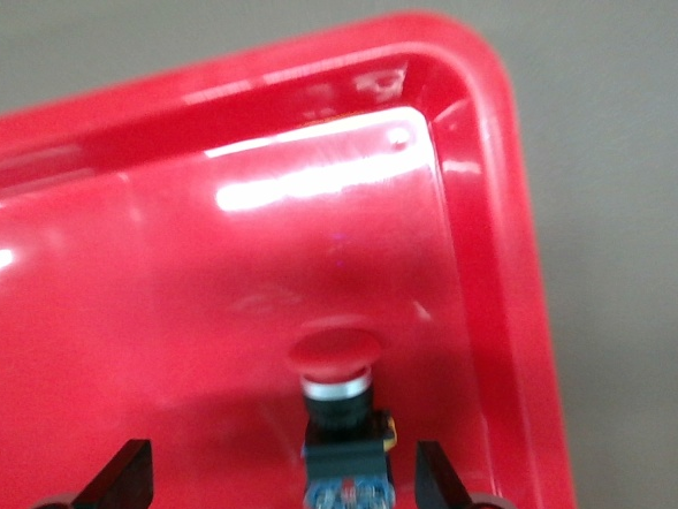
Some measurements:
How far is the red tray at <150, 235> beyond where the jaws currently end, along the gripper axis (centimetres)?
4.3 cm or so.
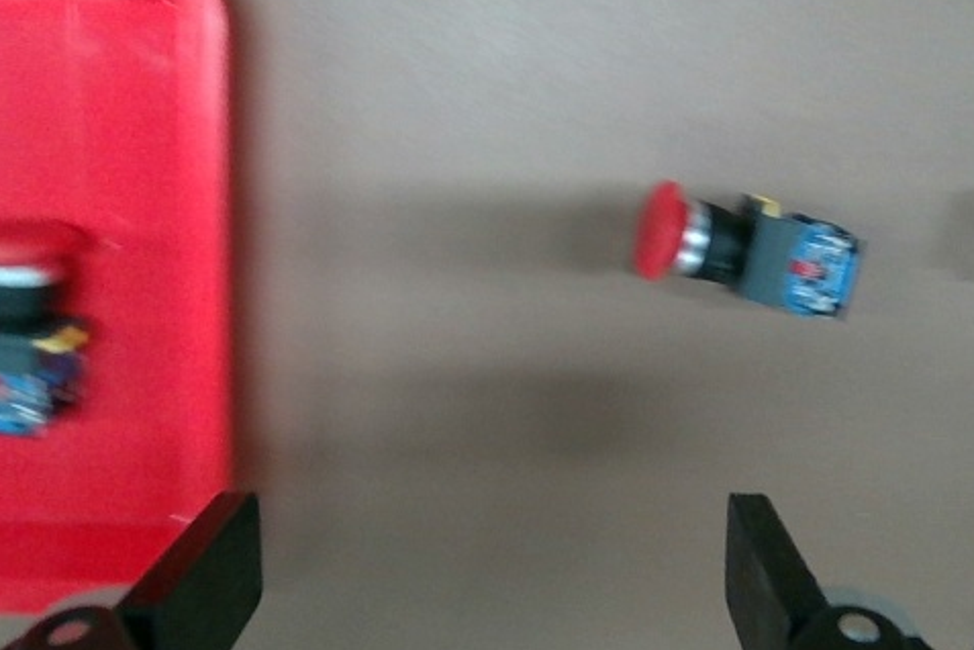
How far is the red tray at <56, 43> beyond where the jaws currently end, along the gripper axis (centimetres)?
15.2 cm or so.
